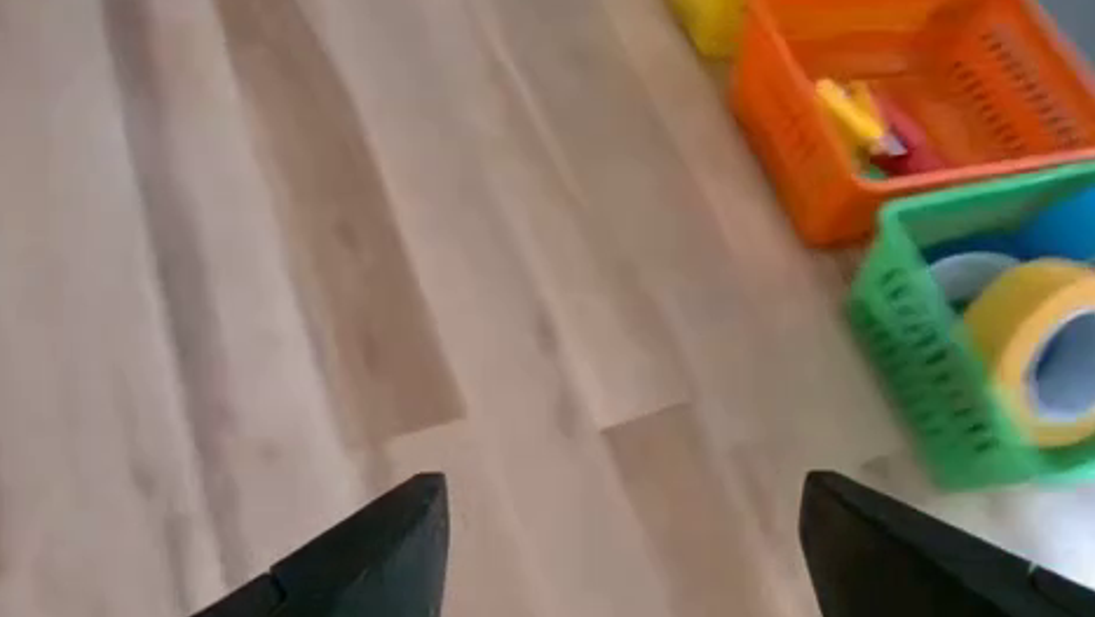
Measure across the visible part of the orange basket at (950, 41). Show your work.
Physical span ≈ 15.3 cm
Edges: (747, 132), (1055, 28)
Span in the image = √((1055 − 747)² + (132 − 28)²) = 325 px
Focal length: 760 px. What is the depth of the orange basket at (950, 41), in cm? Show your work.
Depth = focal length × physical span / span in the image = 760 × 15.3 / 325 = 35.8 cm
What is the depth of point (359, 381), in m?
0.266
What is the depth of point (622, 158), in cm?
33.7
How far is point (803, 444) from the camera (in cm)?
29.3
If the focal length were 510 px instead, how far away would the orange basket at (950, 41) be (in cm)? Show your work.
Depth = focal length × physical span / span in the image = 510 × 15.3 / 325 = 24.0 cm
